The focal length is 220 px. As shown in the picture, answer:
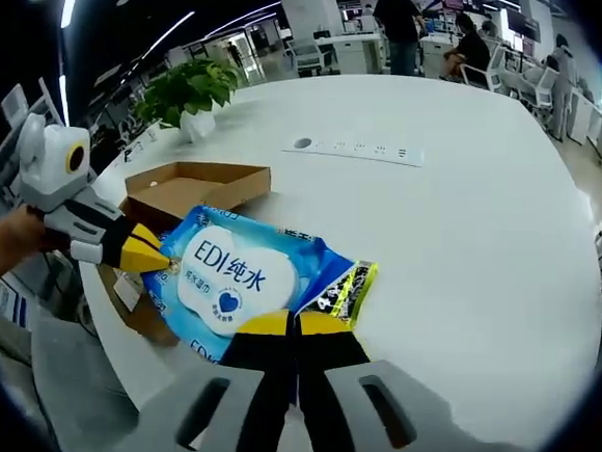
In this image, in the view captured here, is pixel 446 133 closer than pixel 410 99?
Yes

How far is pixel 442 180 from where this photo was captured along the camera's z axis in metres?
0.294

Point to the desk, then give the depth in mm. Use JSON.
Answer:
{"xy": [460, 208], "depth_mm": 255}

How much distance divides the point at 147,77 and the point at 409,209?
726.1cm

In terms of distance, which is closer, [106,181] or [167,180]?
[167,180]

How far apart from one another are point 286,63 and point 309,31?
3.529ft

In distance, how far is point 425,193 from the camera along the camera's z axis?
288 millimetres

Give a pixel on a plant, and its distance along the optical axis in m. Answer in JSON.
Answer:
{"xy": [190, 91], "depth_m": 0.516}

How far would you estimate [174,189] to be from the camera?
1.263 ft

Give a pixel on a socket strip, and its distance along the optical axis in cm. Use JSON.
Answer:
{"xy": [353, 151], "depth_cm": 39.4}

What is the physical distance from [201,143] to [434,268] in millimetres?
716

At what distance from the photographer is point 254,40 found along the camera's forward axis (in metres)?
4.308

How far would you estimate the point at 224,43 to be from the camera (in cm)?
431.5

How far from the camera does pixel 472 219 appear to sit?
0.237m

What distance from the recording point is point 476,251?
210 millimetres

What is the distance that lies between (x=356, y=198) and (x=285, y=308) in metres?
0.231

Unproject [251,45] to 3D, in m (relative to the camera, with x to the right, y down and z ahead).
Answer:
(-1.331, -5.000, 4.426)

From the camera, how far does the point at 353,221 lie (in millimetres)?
293

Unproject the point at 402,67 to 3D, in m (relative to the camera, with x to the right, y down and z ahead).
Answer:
(1.204, -1.818, 1.842)

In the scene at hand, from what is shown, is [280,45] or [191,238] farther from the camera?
[280,45]
